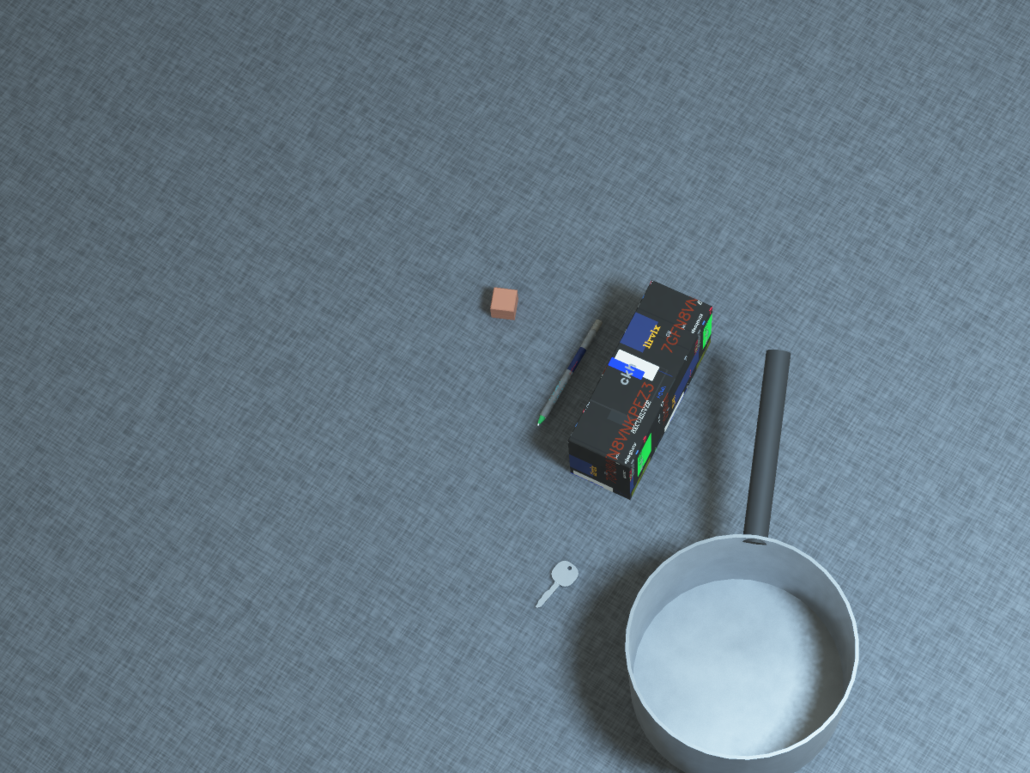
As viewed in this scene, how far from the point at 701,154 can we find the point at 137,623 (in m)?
0.703

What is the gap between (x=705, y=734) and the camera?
236.4cm

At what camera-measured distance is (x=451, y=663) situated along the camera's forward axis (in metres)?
2.403

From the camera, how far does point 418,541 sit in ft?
8.028

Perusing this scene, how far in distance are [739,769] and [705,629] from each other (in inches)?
6.36

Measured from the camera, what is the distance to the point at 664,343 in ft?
7.916

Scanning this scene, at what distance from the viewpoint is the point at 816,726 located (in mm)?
2362

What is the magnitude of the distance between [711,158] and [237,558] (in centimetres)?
60.0

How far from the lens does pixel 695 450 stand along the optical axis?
2467 millimetres

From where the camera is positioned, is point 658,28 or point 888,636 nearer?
point 888,636

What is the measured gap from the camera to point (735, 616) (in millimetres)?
2403

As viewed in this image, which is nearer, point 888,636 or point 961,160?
point 888,636

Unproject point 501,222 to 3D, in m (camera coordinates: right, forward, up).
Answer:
(-0.013, 2.562, 0.158)

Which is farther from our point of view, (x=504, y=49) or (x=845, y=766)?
(x=504, y=49)

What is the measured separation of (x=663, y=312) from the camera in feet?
7.953

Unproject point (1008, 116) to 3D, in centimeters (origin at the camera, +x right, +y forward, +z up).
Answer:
(47.8, 257.8, 26.2)

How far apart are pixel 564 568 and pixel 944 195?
52.1 centimetres
